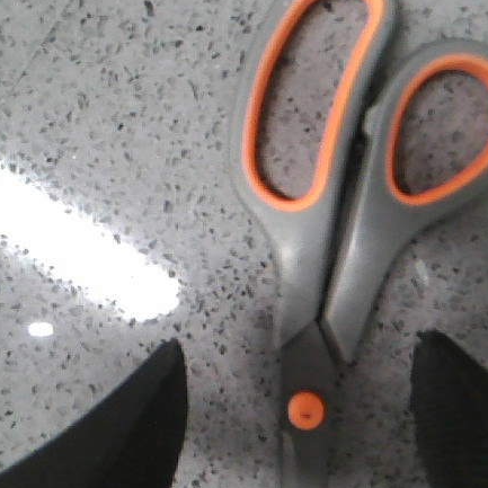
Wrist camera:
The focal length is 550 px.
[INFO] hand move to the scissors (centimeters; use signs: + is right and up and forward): (+1, +0, +4)
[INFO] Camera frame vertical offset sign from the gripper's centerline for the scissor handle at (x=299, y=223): up
